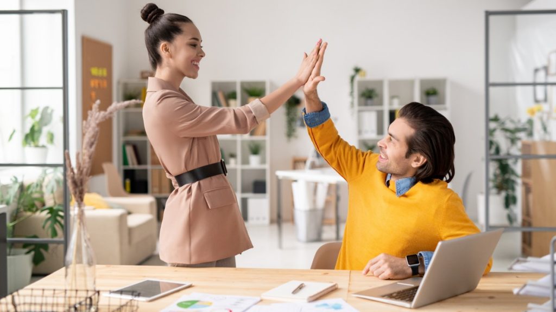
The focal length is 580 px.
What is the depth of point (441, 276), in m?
1.429
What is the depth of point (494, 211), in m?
4.895
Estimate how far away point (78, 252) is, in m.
1.241
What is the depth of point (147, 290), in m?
1.520
